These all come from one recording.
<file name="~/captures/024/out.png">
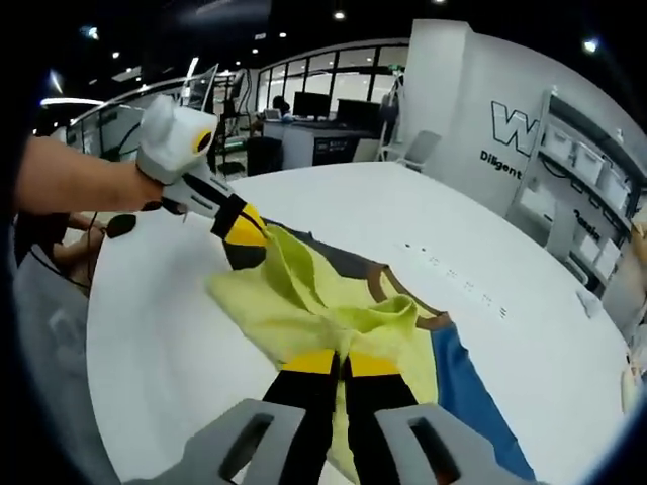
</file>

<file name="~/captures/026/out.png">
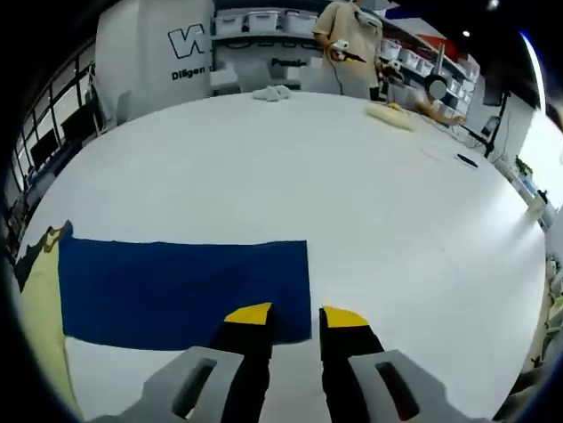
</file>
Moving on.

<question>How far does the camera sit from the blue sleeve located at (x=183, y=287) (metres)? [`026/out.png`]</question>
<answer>I'd estimate 0.14 m.</answer>
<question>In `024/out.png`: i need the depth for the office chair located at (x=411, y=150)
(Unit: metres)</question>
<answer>About 1.95 m from the camera.</answer>
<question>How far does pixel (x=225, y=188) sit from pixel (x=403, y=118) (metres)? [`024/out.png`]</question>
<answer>Around 2.44 m.</answer>
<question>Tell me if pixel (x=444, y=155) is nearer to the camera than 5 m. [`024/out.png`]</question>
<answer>yep</answer>
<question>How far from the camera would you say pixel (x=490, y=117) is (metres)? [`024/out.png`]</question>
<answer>It's about 1.49 m away.</answer>
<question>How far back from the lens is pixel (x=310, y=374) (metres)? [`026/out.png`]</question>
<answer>Its depth is about 0.10 m.</answer>
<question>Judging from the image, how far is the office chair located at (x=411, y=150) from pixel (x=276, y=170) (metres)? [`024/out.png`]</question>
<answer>Looks like 1.58 m.</answer>
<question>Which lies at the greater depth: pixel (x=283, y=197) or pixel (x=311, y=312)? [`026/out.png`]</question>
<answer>The more distant is pixel (x=283, y=197).</answer>
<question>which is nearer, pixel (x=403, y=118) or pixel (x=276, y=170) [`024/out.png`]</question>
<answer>Pixel (x=403, y=118) is closest.</answer>
